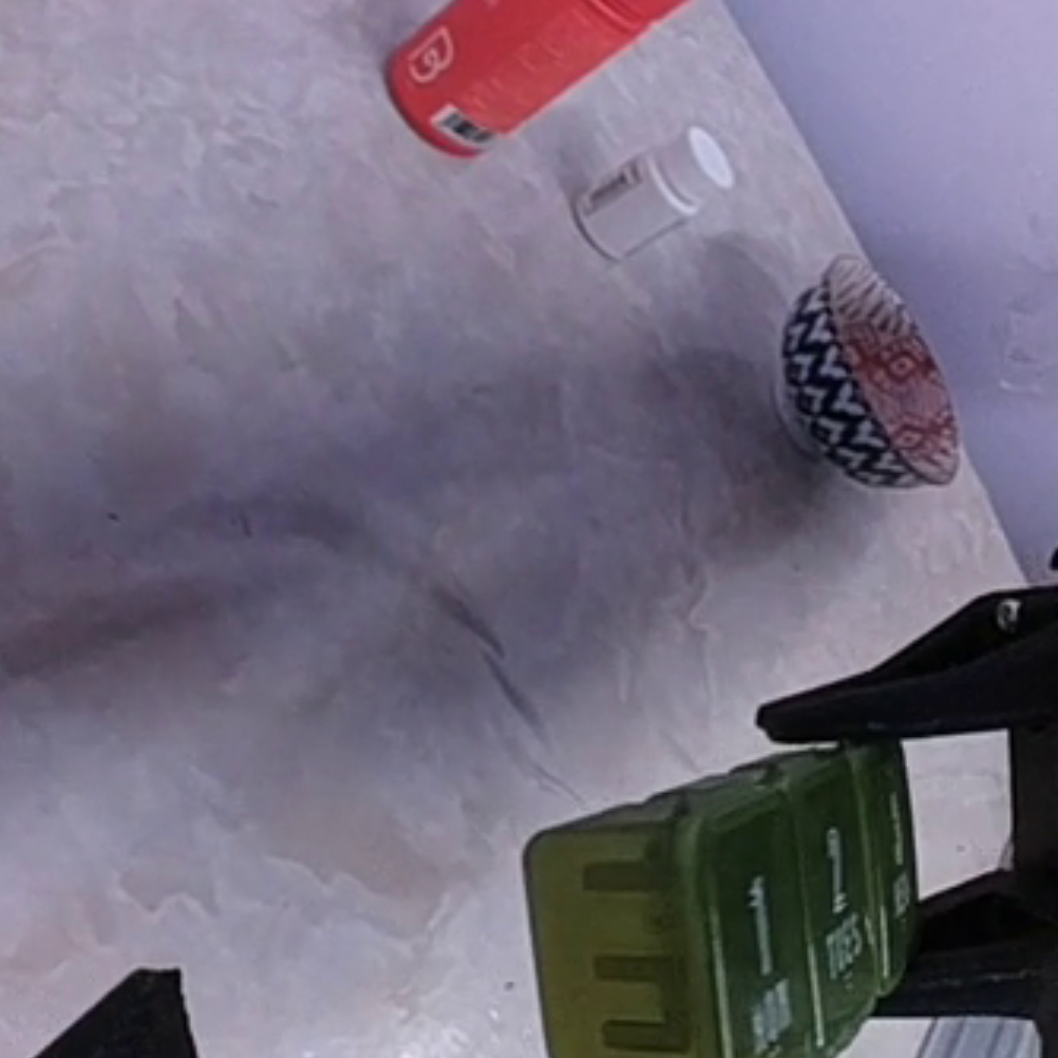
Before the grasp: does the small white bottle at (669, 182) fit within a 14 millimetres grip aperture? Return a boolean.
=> false
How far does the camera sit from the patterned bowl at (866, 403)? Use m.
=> 0.460 metres
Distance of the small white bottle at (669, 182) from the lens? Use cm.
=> 42.8 centimetres
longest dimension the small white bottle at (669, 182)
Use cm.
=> 6.6 centimetres
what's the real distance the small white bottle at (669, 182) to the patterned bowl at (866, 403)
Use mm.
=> 124 millimetres
